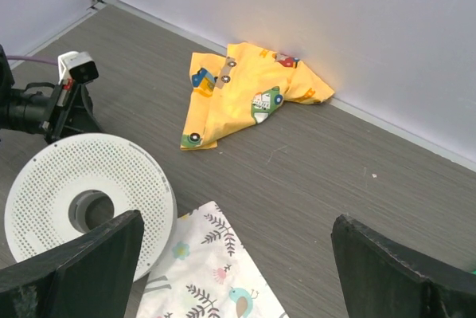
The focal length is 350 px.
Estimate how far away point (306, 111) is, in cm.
64.9
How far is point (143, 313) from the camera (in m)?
0.45
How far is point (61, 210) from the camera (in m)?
0.42
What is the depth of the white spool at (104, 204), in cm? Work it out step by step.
Actual size ~ 19.8 cm
Opposite edges: (10, 190), (175, 215)
Size in pixels = sqrt((175 - 10)**2 + (215 - 190)**2) = 167 px
Depth = focal length * actual size / size in pixels = 350 * 19.8 / 167 = 41.5 cm
